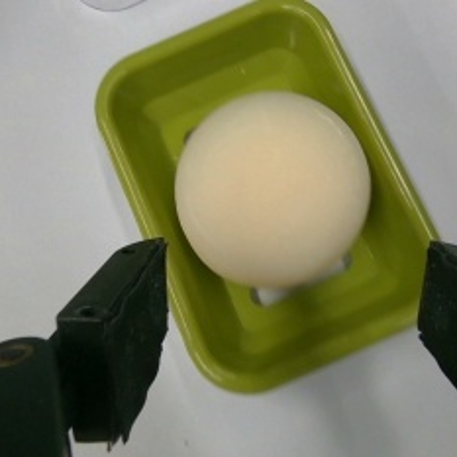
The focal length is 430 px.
Q1. In terms of width, is the cream-white rounded soap smaller than 44mm?
1. No
2. Yes
A1. 1.

Q2. How should the cream-white rounded soap near column 271, row 177 be displaced, using the camera's left/right, up/down and forward/back directions, so that it sits where the green dish near column 265, row 48 is?
1. left by 1mm, then down by 58mm, then forward by 39mm
2. left by 1mm, then up by 58mm, then forward by 39mm
A2. 2.

